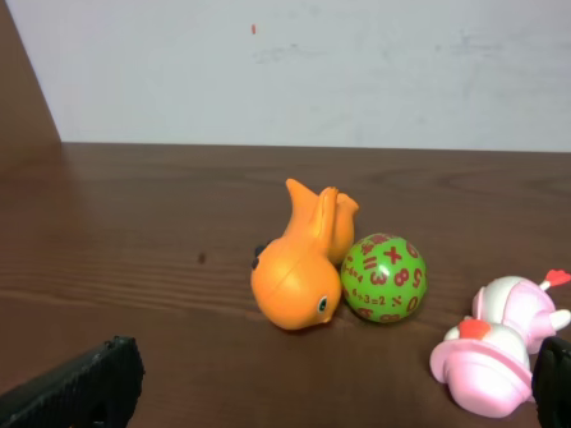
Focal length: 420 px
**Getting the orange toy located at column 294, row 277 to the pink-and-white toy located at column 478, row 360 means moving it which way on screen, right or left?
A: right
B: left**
A

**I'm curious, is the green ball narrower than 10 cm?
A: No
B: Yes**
B

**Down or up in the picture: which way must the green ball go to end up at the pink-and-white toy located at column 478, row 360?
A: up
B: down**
B

